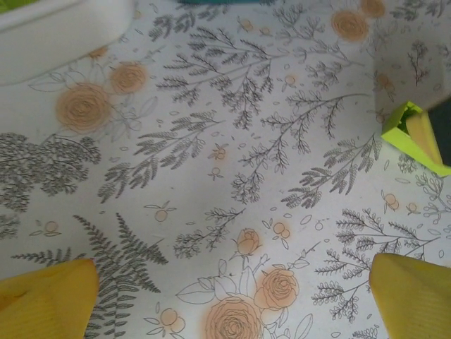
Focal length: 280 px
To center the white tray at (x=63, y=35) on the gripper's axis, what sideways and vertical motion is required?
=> Left by 11.4 cm, up by 7.3 cm
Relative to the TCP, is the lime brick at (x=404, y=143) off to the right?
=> Yes
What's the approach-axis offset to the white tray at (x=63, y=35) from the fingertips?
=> Roughly 13.7 cm
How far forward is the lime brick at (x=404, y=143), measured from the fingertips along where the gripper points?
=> Roughly 14.6 cm
